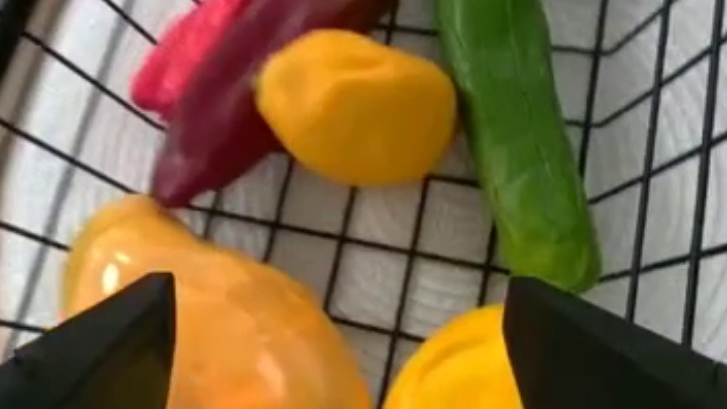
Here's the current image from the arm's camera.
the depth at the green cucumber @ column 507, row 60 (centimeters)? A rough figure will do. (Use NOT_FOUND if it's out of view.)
22
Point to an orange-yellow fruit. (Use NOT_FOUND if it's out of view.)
column 228, row 356
